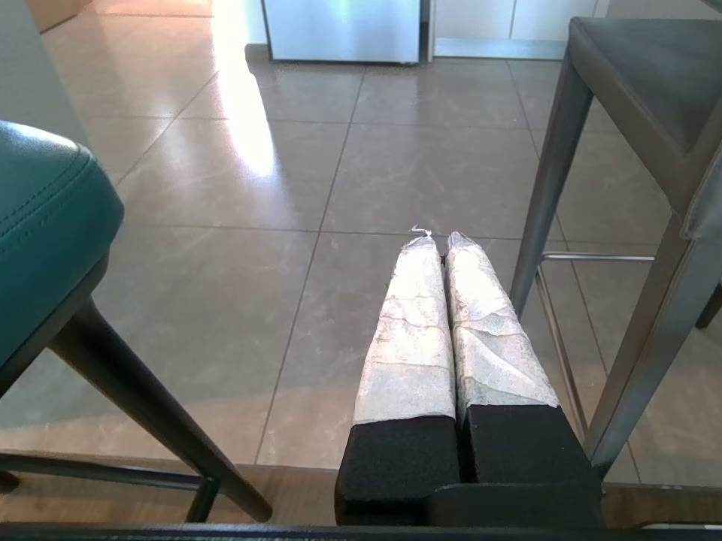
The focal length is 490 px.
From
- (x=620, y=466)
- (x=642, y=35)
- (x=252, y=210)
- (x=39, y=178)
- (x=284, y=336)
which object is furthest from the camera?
(x=252, y=210)

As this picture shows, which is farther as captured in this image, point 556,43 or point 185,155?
point 556,43

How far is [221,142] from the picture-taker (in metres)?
1.523

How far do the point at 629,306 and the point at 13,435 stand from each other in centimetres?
115.7

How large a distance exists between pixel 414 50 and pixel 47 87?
1332mm

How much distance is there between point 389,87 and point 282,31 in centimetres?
49.2

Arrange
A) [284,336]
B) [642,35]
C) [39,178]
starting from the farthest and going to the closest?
[284,336] → [642,35] → [39,178]

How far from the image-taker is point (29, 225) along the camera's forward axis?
26.6cm

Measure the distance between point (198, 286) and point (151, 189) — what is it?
0.430 m

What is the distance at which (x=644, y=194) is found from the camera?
1.242 m

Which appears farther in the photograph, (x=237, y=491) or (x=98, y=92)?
(x=98, y=92)

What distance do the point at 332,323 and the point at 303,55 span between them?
4.554 ft

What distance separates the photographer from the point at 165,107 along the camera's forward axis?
5.611 ft

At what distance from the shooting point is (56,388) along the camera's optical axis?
892 mm

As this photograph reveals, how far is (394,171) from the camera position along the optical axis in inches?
54.55

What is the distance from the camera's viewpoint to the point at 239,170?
1.400 meters

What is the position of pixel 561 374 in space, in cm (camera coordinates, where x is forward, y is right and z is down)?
(86.9, 37.4, 19.4)

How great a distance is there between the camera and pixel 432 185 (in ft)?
4.360

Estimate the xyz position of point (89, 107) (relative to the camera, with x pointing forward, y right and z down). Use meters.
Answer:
(1.724, -0.920, -0.553)

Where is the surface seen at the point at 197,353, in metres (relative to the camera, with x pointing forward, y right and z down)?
(0.940, -0.306, 0.159)

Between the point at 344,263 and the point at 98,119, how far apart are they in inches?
43.32

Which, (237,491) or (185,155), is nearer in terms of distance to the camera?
(237,491)

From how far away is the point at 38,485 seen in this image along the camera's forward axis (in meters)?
0.764
